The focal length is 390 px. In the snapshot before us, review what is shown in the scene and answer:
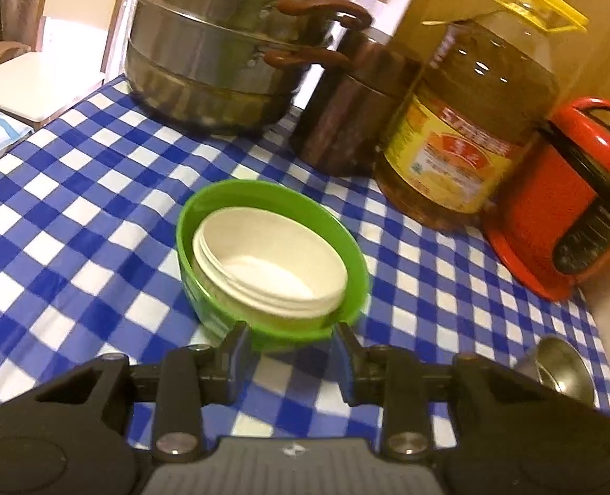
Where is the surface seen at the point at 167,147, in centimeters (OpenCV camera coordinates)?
(-15.9, -11.6, 42.8)

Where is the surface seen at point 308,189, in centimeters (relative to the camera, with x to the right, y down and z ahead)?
(0.4, -7.1, 48.5)

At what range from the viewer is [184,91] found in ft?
1.375

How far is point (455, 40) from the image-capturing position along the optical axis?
38.8 cm

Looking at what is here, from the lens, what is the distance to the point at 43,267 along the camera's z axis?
0.868 ft

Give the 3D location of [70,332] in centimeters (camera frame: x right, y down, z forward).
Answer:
(-16.8, 6.3, 24.4)

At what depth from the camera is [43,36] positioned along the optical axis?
1.068 meters

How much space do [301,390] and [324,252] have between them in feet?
0.369

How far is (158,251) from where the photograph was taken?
0.328m

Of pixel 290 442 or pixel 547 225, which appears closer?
pixel 290 442

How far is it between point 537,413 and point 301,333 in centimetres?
18.4

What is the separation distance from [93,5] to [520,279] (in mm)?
1400

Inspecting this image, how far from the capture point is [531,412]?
0.210 ft

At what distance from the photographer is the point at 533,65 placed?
357 mm

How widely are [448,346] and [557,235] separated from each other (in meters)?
0.233

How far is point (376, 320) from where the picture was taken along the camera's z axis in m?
0.372

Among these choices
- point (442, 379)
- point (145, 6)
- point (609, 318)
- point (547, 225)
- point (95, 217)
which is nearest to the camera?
point (442, 379)

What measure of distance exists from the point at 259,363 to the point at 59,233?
0.203 meters

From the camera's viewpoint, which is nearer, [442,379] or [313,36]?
[442,379]

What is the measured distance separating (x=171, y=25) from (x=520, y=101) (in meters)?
0.402

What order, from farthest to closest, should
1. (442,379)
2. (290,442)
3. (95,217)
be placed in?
1. (95,217)
2. (442,379)
3. (290,442)

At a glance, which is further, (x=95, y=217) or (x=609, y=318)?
(x=609, y=318)

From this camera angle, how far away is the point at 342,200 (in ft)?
1.622
